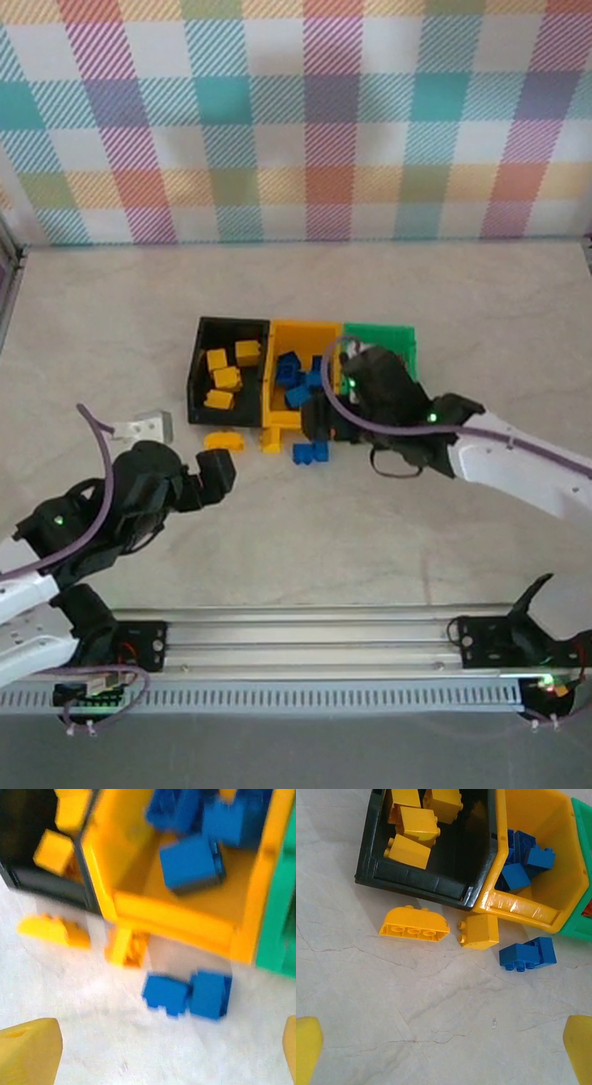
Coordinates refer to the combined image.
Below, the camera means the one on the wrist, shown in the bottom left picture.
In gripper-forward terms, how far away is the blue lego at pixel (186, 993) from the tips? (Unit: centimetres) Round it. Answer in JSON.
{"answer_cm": 9}
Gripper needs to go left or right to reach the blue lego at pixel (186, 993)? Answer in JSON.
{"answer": "right"}
